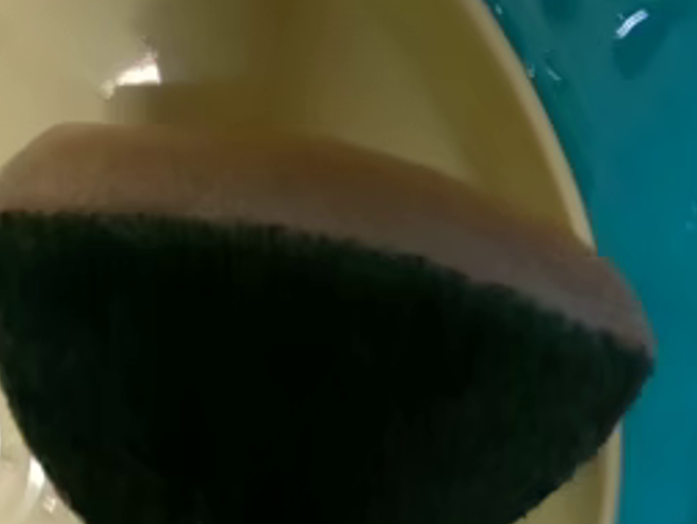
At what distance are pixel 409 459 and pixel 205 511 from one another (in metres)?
0.017

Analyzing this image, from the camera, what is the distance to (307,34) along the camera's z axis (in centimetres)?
10.1

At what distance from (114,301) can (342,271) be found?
0.017m

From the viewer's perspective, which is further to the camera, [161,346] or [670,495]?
[670,495]

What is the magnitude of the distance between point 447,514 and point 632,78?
5.9 centimetres

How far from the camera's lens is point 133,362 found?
67mm

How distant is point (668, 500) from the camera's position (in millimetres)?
124

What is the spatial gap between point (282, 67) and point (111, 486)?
0.052 m

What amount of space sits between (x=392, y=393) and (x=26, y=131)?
0.187ft

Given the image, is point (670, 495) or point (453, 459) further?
point (670, 495)

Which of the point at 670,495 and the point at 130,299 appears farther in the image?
the point at 670,495

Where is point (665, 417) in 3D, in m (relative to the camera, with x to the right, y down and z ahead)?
(0.041, 0.020, 0.121)

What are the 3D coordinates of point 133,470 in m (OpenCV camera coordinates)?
(-0.017, 0.017, 0.070)

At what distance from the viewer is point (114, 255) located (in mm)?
65

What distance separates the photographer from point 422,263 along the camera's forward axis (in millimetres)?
68

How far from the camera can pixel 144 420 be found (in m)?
0.068

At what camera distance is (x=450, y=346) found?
0.070m

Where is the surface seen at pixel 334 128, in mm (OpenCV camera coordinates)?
(-2, -15, 103)

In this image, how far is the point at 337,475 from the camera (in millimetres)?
70

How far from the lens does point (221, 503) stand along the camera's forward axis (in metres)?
0.070
